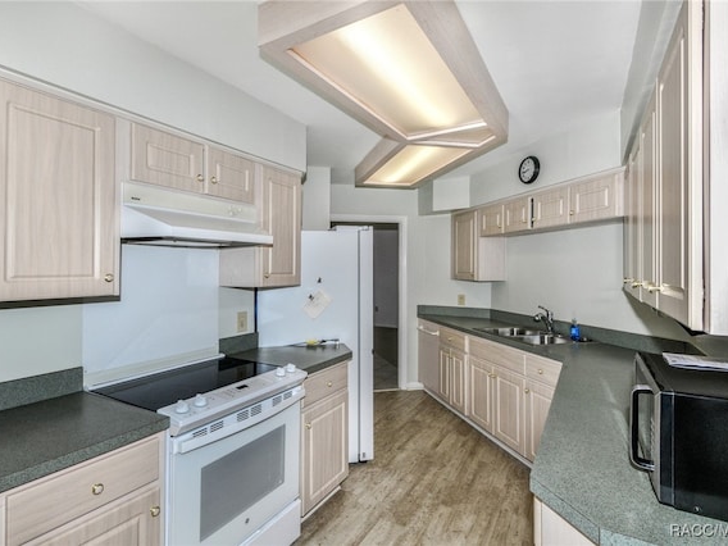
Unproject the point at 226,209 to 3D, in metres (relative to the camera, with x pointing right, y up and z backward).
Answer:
(-0.73, 0.34, -2.09)

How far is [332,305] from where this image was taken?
9.15 ft

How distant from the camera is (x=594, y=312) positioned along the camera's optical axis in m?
3.06

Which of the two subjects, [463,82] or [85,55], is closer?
[85,55]

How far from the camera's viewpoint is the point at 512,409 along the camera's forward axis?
117 inches

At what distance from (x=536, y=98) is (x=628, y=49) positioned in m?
0.55

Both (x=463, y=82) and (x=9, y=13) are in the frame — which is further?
(x=463, y=82)

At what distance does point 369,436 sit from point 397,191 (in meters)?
2.71

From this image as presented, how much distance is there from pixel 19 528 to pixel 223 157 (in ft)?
5.47

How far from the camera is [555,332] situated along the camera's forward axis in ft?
11.0

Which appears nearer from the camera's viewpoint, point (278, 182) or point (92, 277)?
point (92, 277)

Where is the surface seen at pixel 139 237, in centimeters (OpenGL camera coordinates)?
(-95, 15, -165)

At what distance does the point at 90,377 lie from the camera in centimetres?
178

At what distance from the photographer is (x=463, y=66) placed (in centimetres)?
172

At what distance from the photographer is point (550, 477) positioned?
3.43 ft

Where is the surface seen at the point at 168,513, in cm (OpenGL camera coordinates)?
(-73, -90, -146)

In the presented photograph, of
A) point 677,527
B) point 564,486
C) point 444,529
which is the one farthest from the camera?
point 444,529

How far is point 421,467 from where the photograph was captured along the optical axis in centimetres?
291

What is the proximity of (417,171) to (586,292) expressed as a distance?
5.90 ft

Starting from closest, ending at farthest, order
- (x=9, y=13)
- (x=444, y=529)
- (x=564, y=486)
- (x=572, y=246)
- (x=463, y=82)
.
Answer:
(x=564, y=486), (x=9, y=13), (x=463, y=82), (x=444, y=529), (x=572, y=246)

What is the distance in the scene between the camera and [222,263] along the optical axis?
8.01 ft

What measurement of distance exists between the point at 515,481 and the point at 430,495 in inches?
25.0

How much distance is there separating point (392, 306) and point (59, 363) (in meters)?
5.92
